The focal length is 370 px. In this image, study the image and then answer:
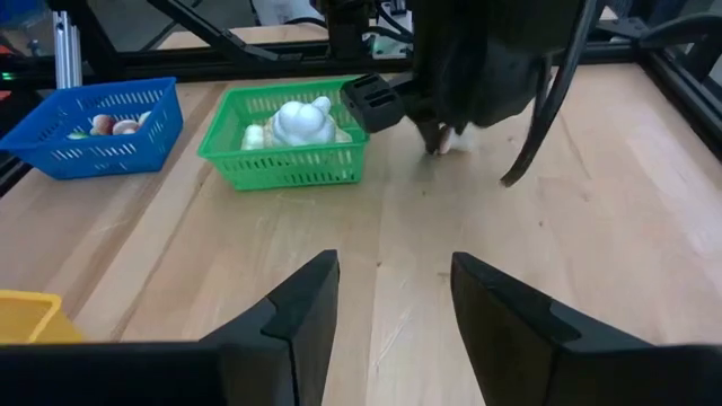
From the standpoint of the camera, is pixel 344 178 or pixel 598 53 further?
pixel 598 53

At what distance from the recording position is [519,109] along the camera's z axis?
0.26 meters

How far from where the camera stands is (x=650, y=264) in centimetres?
26.7

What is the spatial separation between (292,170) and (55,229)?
244 mm

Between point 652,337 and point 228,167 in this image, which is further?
point 228,167

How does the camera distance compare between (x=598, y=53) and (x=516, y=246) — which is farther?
(x=598, y=53)

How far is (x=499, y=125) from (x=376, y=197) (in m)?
0.17

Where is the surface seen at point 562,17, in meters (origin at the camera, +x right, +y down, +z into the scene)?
(0.104, -0.098, 0.189)

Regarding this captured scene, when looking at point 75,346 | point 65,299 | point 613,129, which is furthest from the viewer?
point 613,129

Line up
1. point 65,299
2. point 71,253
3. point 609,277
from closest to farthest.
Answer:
1. point 609,277
2. point 65,299
3. point 71,253

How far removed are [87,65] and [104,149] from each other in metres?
0.27

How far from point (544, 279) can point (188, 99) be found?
0.49 meters

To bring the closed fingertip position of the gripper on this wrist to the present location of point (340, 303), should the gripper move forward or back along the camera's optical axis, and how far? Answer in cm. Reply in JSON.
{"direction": "forward", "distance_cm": 16.2}

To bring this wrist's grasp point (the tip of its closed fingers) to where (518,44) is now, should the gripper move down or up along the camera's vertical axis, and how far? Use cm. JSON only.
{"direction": "up", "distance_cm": 10.6}

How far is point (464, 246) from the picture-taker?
29.4 cm

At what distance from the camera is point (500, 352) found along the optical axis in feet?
0.25

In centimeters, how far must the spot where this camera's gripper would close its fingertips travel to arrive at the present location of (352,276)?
18.2

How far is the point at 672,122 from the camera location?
1.222 feet

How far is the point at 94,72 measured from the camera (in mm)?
538

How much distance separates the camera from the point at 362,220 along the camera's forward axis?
0.32 m

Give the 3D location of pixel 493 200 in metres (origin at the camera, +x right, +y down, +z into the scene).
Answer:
(0.117, -0.004, 0.325)

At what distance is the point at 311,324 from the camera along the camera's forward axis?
0.07 m

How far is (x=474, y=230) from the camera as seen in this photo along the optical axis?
1.000 ft

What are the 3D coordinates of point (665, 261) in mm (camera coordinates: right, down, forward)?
(225, 42, 268)

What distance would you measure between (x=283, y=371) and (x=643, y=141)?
1.403 feet

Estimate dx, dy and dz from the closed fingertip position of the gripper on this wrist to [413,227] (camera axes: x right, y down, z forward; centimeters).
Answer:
(3.3, 0.1, 20.4)

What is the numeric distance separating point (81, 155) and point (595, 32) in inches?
25.04
